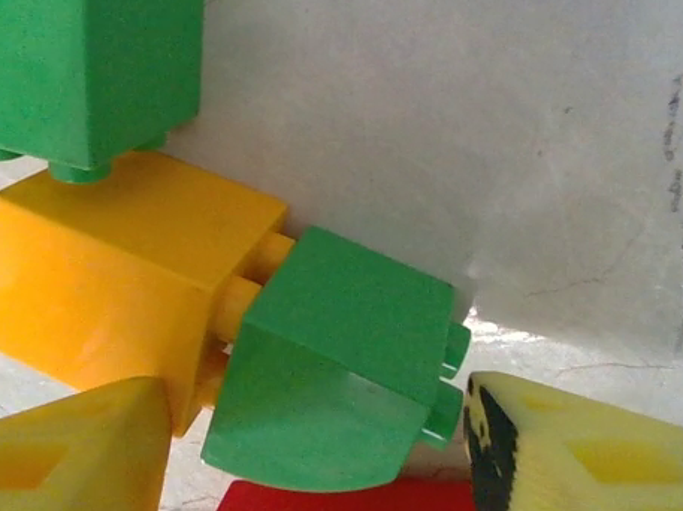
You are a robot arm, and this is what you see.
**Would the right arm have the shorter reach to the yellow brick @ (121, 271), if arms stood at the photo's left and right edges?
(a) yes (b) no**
(b)

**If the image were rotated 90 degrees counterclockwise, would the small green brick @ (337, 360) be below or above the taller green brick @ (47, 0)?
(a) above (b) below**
(a)

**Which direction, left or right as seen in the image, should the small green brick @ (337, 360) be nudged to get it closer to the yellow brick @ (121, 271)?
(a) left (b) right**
(a)

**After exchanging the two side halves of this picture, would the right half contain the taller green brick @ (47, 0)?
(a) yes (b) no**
(a)

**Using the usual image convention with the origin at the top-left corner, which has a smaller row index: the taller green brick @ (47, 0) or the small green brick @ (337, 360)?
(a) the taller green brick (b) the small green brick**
(a)

